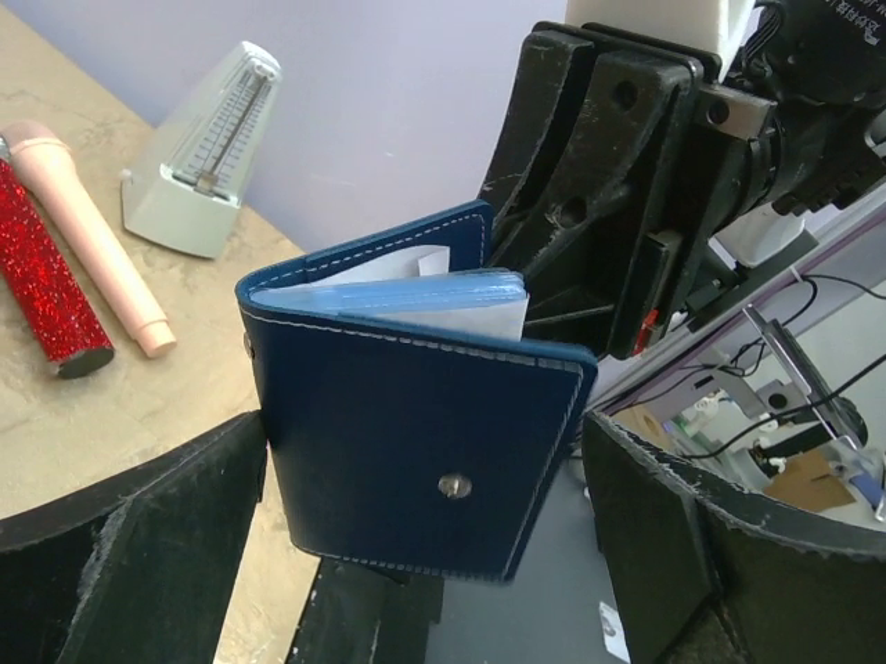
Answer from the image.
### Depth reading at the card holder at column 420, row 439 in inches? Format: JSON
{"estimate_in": 4.9}

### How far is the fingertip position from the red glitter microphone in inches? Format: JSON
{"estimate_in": 13.9}

